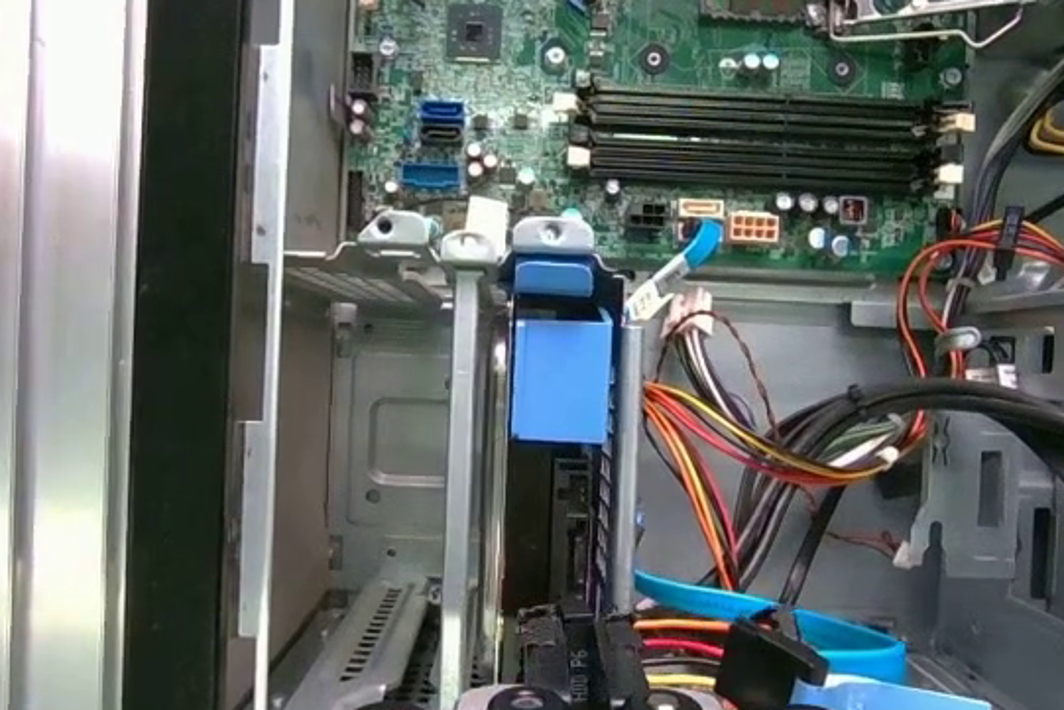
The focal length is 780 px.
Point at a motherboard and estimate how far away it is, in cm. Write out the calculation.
Location: (612, 54)
Endpoints: (350, 64), (961, 83)
Apparent span = sqrt((961 - 350)^2 + (83 - 64)^2) = 611 px
Actual span: about 24.1 cm
Depth = focal length * actual span / apparent span = 780 * 24.1 / 611 = 30.8 cm
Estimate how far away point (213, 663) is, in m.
0.152
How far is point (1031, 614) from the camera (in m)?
0.257
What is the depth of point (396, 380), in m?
0.322
